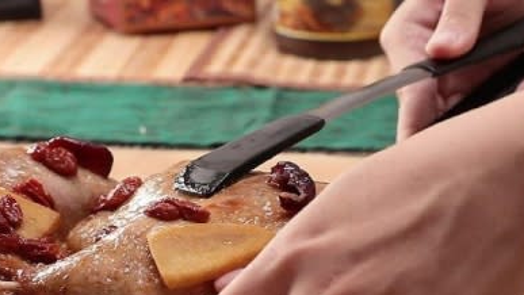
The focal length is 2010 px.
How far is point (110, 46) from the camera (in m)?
1.469
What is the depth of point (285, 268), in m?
0.796
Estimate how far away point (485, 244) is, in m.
0.774
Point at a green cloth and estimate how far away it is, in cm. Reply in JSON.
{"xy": [23, 107], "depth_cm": 131.0}
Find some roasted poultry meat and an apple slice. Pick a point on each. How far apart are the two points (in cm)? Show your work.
Roasted poultry meat: pixel (54, 234), depth ≈ 95.4 cm
Apple slice: pixel (203, 251), depth ≈ 87.5 cm
Offset in the image plane ≈ 6.7 cm
Depth offset = 95.4 - 87.5 = 7.9 cm
Total distance = √(offset in the image plane² + depth offset²) = √(6.7² + 7.9²) = 10.4 cm
